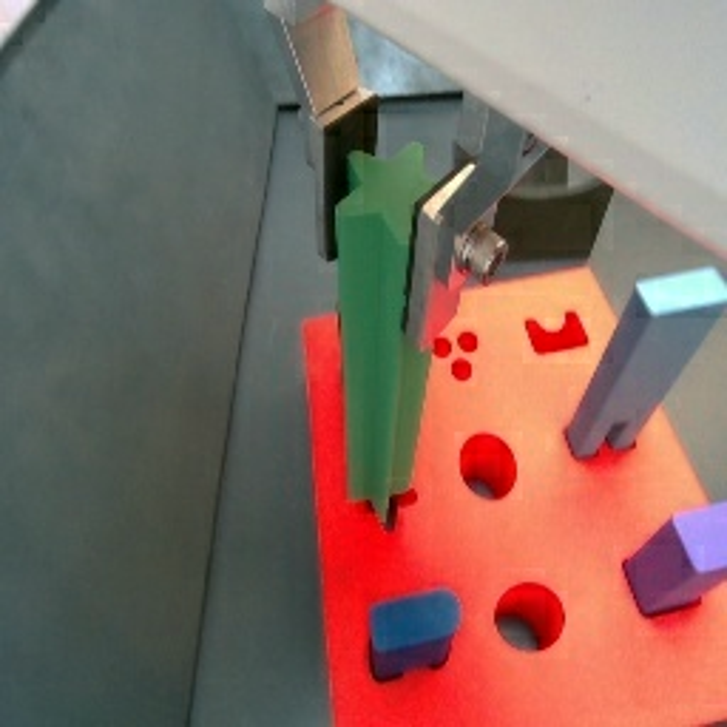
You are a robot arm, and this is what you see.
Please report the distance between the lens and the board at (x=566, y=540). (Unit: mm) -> 253 mm from the camera.
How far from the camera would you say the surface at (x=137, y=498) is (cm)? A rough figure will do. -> About 28 cm.
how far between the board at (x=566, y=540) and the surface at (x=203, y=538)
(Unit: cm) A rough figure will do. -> They're about 23 cm apart.
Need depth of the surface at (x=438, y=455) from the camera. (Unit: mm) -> I'd estimate 282 mm.
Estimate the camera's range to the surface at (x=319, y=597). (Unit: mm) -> I'd say 293 mm.
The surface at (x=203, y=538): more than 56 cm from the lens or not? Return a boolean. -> False
